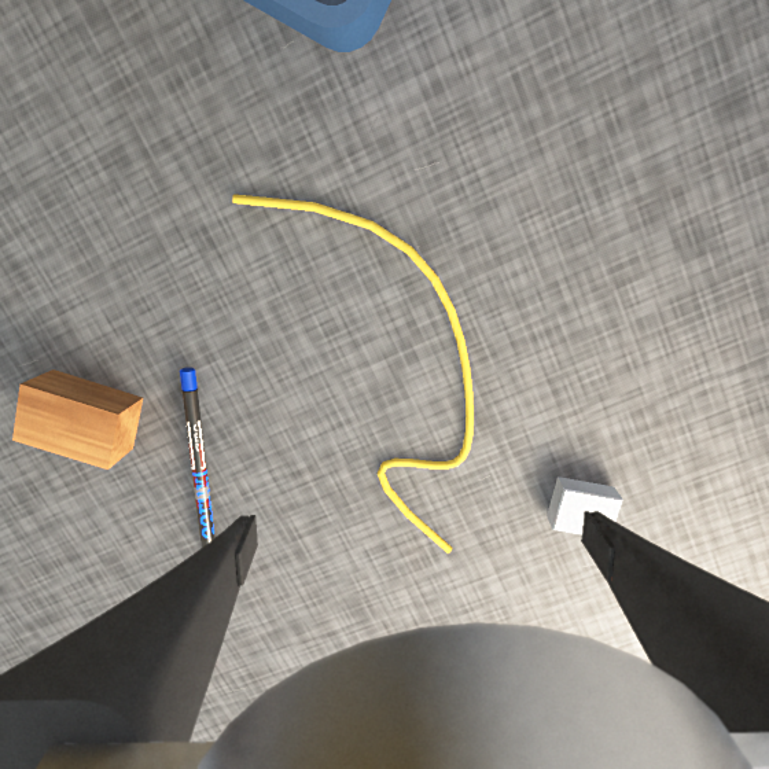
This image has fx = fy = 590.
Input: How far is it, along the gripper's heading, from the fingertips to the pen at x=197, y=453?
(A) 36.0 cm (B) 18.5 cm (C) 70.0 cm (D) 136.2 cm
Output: (B)
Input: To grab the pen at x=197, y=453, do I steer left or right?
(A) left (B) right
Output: (A)
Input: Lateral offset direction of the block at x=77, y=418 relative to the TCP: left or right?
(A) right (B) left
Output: (B)
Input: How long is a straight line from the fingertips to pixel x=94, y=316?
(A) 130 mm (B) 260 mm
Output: (B)
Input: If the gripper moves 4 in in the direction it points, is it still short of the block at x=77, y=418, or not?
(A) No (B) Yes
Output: (B)
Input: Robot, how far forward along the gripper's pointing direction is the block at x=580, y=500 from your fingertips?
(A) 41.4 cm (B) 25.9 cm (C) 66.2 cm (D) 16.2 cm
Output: (D)
